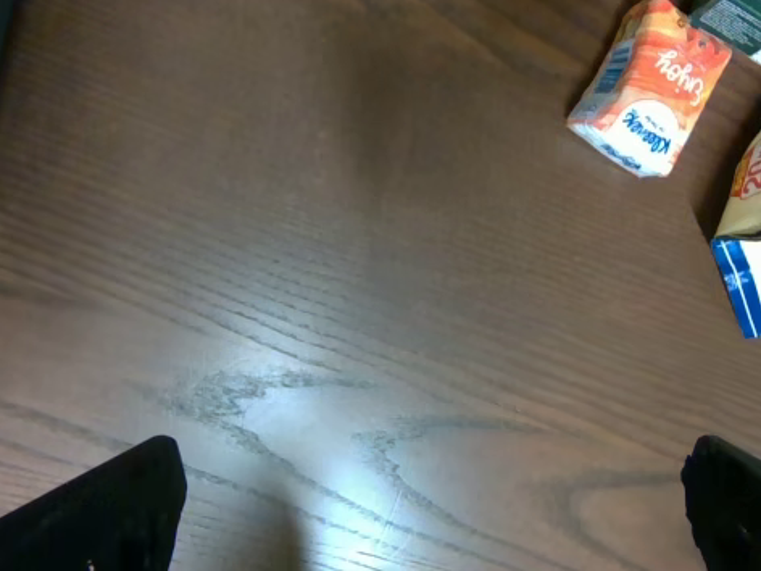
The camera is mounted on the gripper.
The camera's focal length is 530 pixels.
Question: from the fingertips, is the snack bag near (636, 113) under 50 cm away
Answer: yes

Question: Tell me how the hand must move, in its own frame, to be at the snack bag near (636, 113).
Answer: 9.8 cm right, 3.5 cm up and 18.6 cm forward

